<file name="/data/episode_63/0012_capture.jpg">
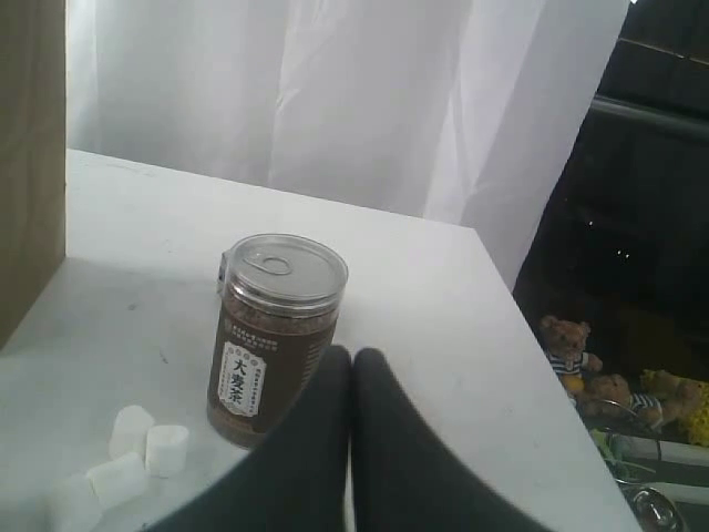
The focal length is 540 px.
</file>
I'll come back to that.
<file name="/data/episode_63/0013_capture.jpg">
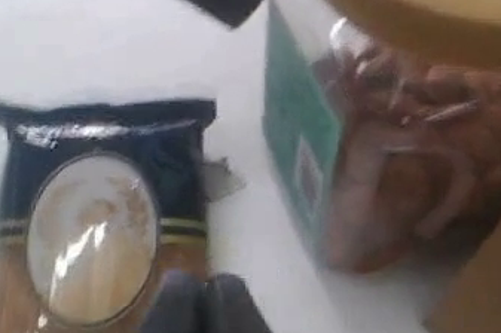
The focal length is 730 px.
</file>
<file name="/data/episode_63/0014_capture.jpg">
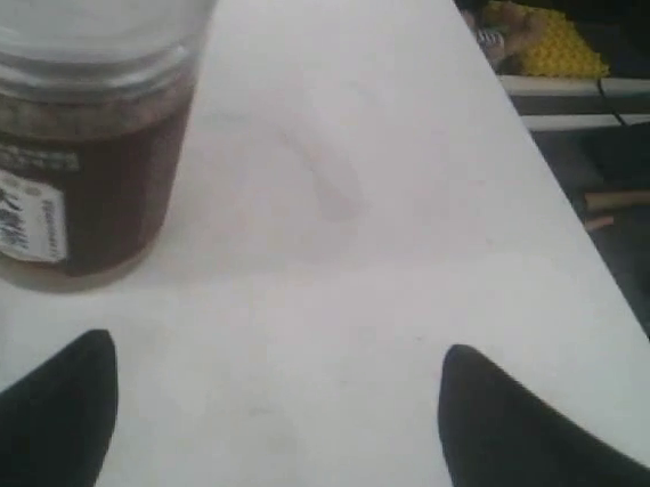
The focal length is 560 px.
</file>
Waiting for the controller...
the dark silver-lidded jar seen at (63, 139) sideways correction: left 52 millimetres
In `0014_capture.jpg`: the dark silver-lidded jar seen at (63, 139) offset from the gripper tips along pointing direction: 33 millimetres
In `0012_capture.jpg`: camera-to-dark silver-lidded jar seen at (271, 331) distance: 313 millimetres
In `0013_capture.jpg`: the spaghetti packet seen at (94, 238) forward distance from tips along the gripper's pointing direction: 152 millimetres
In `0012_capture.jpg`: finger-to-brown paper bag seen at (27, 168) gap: 368 millimetres
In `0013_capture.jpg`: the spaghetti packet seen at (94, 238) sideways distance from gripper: left 40 millimetres
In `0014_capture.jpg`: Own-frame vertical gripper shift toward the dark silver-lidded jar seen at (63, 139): up
